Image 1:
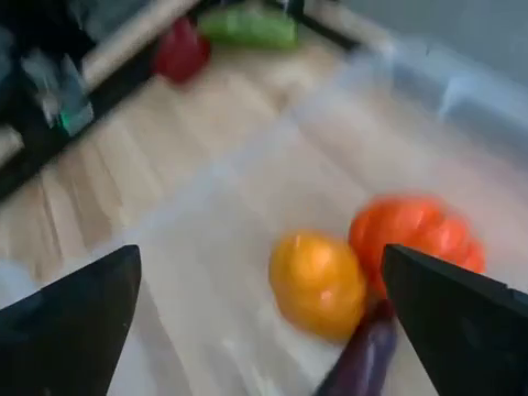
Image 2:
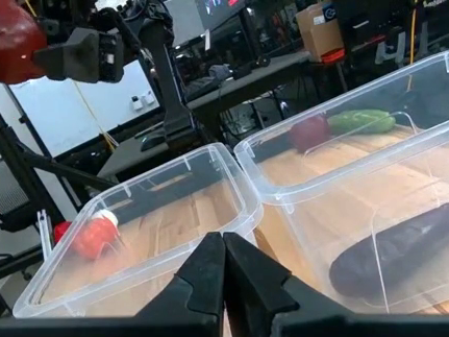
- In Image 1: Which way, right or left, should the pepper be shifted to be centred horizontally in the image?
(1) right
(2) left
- 2
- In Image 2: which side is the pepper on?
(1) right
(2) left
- 2
